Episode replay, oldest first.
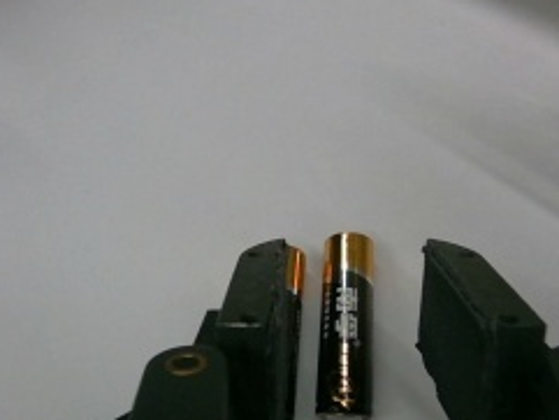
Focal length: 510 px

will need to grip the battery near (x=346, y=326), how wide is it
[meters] 0.013 m
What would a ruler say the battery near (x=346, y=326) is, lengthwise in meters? 0.050 m
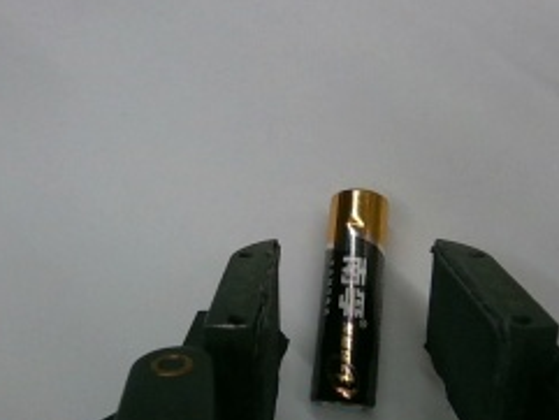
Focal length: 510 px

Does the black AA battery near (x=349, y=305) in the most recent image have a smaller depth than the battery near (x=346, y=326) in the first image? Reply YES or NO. YES
